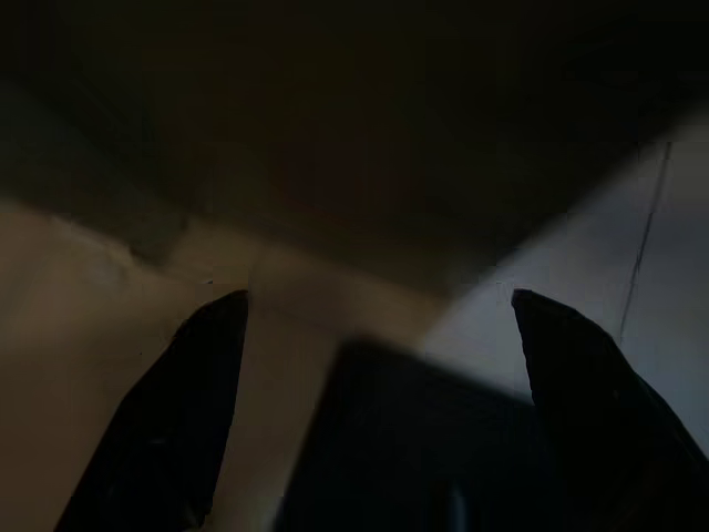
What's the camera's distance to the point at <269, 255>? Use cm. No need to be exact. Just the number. 80
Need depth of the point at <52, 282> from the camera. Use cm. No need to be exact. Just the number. 83
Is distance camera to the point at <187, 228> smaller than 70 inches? Yes
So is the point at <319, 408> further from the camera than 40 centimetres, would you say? Yes
